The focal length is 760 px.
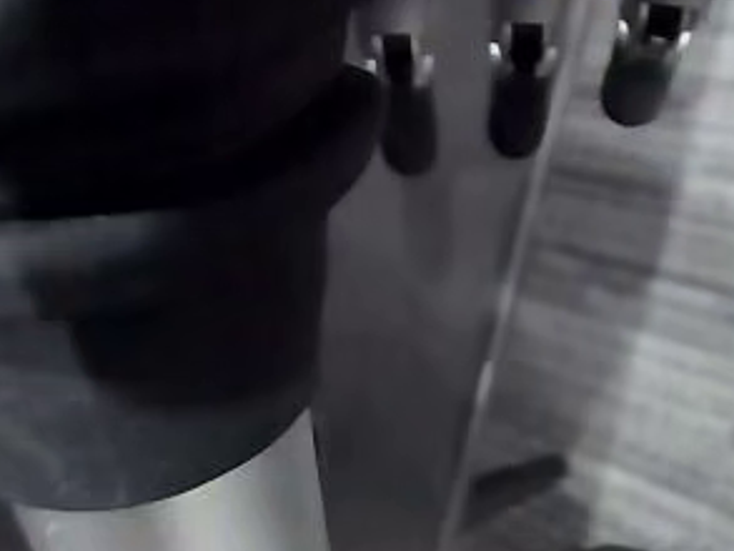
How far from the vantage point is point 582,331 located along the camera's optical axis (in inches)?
24.31

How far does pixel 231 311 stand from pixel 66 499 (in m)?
0.035

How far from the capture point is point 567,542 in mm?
638

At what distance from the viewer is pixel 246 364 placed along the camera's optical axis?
8.9cm

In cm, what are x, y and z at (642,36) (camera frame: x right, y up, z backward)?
(5.5, 4.8, -14.0)

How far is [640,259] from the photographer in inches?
23.07

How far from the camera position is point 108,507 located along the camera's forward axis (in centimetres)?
10.0

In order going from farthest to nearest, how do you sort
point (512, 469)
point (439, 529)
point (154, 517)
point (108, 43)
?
1. point (512, 469)
2. point (439, 529)
3. point (154, 517)
4. point (108, 43)

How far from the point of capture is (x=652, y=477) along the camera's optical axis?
59.2 cm

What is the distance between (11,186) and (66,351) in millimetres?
19

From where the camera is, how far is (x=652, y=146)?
0.575 meters

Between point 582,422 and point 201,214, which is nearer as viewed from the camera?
point 201,214

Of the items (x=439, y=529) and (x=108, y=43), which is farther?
(x=439, y=529)

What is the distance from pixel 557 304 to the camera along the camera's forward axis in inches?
24.81

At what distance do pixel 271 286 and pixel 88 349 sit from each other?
0.059ft

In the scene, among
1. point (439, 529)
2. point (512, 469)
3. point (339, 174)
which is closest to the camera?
point (339, 174)

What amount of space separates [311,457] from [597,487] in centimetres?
55.5

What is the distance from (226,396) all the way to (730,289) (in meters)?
0.540

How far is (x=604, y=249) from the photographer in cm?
60.2

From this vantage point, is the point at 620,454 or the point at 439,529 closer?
the point at 439,529

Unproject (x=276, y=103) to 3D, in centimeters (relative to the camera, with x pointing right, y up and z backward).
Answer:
(-0.8, 1.6, -6.9)

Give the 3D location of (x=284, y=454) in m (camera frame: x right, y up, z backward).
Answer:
(-0.011, -0.024, -0.109)
